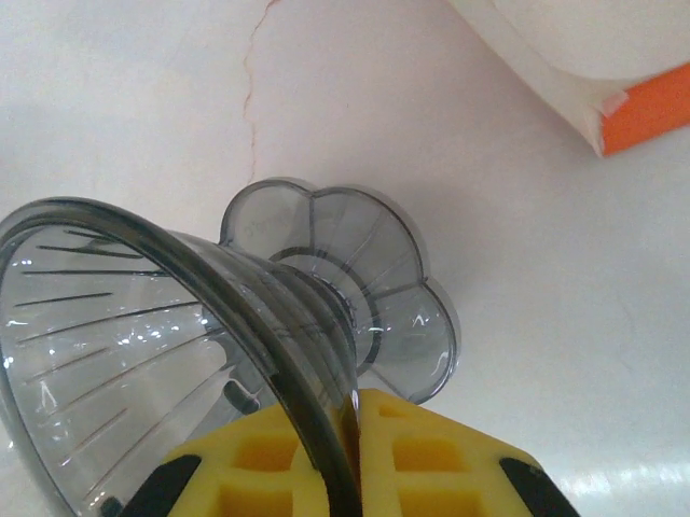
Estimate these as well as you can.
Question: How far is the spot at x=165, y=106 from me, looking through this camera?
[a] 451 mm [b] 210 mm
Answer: [b]

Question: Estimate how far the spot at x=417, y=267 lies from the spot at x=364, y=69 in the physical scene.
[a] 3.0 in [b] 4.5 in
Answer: [a]

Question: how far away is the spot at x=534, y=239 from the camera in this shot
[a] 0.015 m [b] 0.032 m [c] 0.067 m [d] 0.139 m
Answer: [d]

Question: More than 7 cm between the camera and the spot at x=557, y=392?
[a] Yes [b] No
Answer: [a]

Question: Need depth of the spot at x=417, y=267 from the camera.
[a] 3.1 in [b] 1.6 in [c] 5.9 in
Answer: [c]

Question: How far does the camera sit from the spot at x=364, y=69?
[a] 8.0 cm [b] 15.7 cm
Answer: [b]

